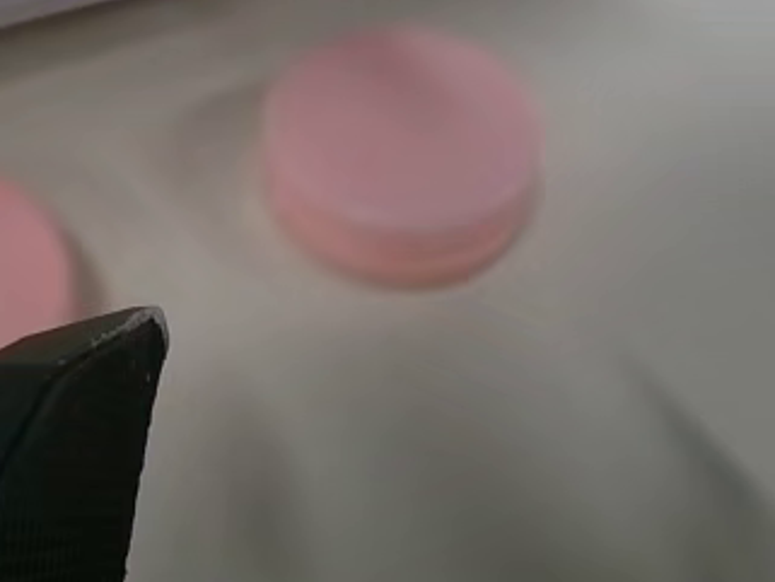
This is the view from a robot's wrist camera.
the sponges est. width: 0.053 m
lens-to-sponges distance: 0.181 m
